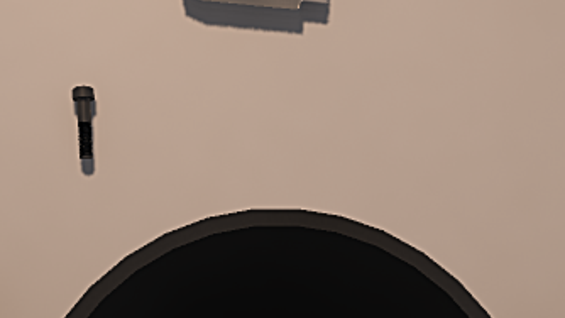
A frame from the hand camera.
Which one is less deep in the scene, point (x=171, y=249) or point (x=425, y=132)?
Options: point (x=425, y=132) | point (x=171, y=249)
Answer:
point (x=171, y=249)
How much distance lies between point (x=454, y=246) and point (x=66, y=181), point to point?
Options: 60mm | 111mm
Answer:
111mm
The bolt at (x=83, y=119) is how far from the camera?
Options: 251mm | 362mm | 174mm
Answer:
251mm
